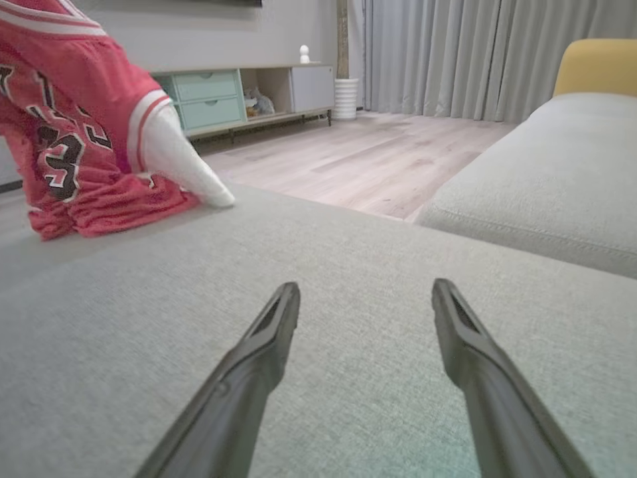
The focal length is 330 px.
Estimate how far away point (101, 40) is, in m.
0.28
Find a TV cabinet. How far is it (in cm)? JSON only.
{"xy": [234, 93], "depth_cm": 210.6}
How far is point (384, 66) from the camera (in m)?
3.56
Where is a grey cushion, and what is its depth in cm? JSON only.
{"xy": [361, 253], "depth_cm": 27.7}
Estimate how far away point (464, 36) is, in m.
3.06
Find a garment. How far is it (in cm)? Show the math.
Position in the image: (68, 132)
Edges: (10, 151), (139, 67)
Apparent size = √((139 − 10)² + (151 − 67)²) = 154 px
Actual size ≈ 14.3 cm
Distance = focal length × actual size / apparent size = 330 × 14.3 / 154 = 30.6 cm
